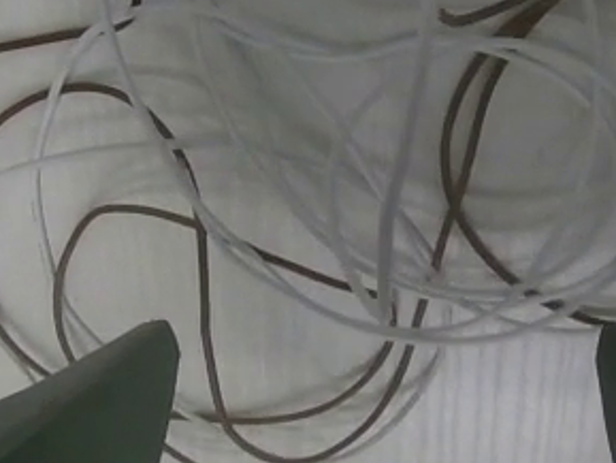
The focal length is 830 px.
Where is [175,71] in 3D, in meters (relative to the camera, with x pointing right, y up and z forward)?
(-0.026, 0.032, 0.172)

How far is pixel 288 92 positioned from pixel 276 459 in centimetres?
9.9

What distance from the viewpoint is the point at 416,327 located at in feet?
0.61

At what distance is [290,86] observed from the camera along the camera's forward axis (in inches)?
6.55

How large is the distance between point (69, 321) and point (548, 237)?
11.8cm

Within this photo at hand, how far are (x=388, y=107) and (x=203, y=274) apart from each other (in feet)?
0.20

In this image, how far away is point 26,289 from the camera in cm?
20.9

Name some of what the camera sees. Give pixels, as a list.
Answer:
- cables (418,146)

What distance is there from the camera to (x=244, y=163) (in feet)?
0.58

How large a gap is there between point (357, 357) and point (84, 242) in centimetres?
6.9

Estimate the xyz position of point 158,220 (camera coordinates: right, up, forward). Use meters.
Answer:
(-0.033, 0.002, 0.190)

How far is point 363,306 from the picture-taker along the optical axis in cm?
18.7

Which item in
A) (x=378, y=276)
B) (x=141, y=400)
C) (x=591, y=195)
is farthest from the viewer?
(x=378, y=276)

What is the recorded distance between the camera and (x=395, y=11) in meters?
0.15

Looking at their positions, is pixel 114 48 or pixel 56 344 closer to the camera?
pixel 114 48

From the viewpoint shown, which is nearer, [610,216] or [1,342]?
[610,216]

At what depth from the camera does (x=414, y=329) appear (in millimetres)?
187

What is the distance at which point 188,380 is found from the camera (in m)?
0.21
